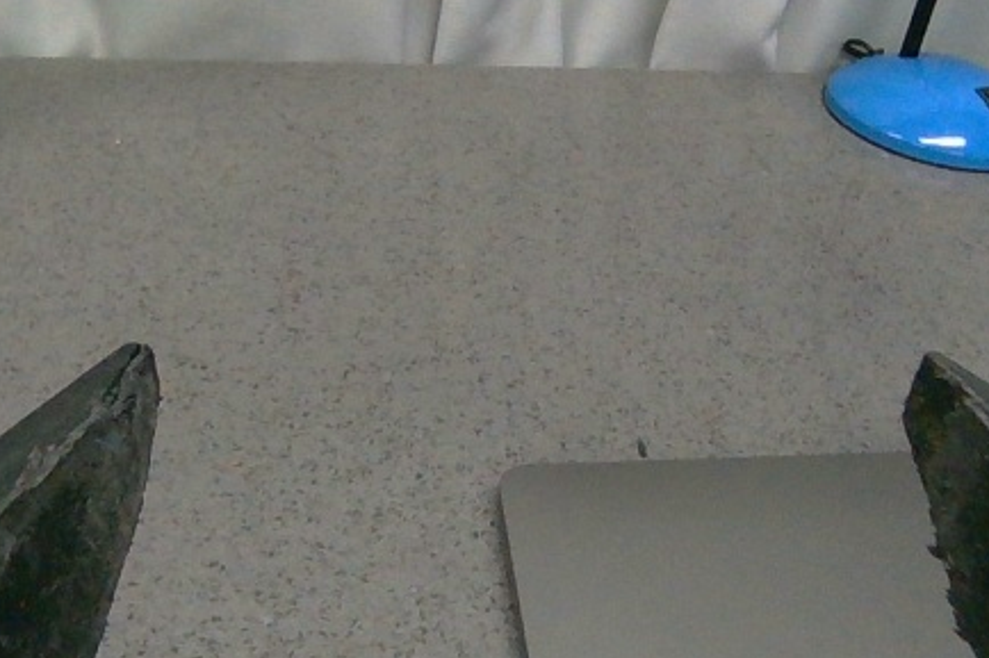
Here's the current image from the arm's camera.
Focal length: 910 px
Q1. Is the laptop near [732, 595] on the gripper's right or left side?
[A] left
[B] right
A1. [B] right

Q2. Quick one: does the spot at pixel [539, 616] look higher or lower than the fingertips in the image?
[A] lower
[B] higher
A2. [A] lower

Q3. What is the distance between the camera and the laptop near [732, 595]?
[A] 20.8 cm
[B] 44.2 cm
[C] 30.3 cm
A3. [C] 30.3 cm

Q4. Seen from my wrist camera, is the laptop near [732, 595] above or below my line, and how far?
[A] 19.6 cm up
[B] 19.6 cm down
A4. [B] 19.6 cm down

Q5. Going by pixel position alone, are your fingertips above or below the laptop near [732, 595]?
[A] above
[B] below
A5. [A] above

